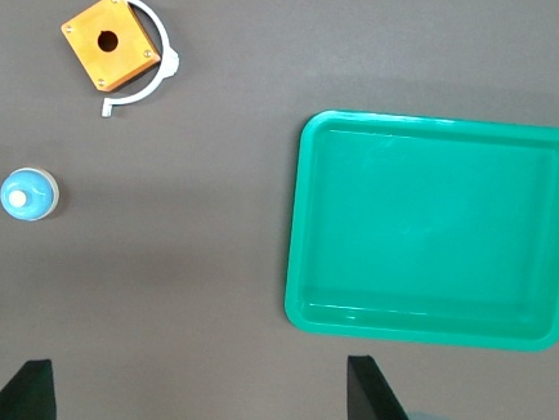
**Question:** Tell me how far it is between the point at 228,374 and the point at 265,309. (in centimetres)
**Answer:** about 10 cm

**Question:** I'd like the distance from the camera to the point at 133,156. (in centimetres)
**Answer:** about 58 cm

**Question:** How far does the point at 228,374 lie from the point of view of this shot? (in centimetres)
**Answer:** about 63 cm

